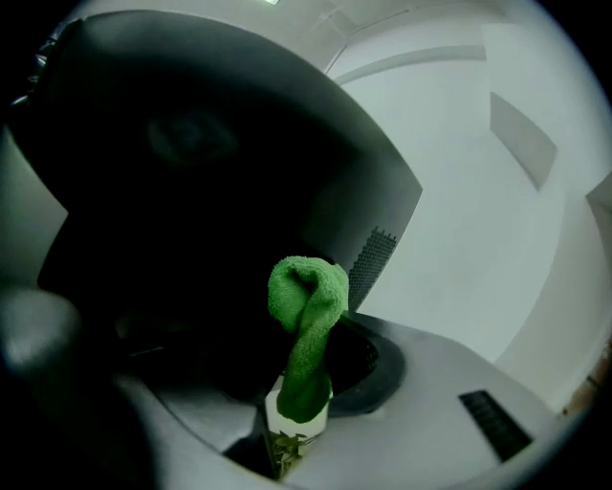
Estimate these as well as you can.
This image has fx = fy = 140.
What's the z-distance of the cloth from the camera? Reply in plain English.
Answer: 78 mm from the camera.
